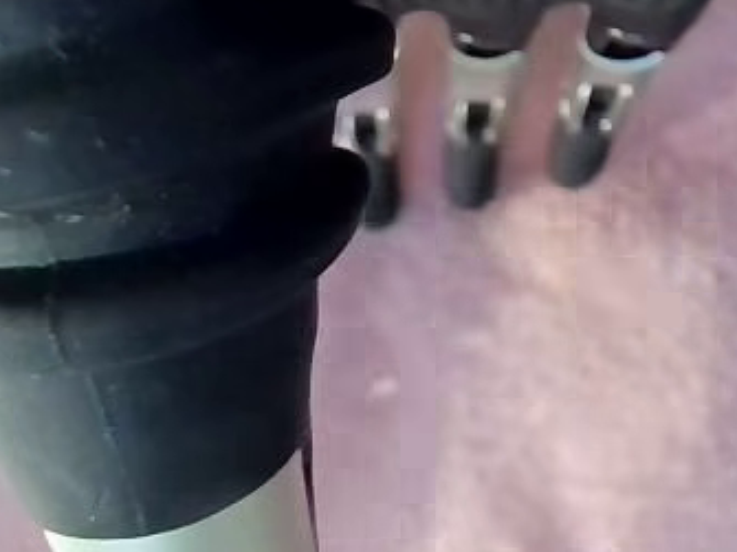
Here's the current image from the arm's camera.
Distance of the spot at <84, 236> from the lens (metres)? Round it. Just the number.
0.06
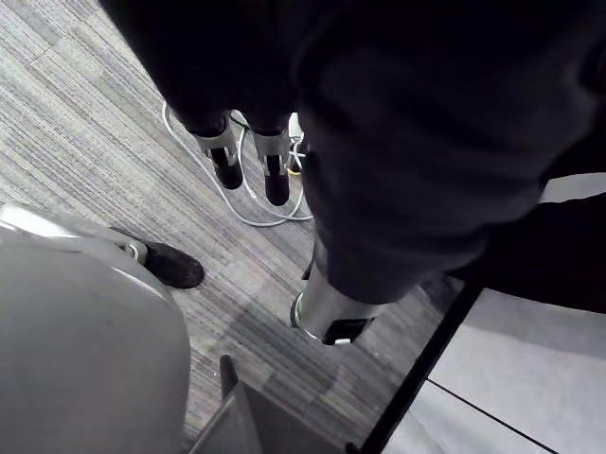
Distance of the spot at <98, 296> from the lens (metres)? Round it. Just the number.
0.14
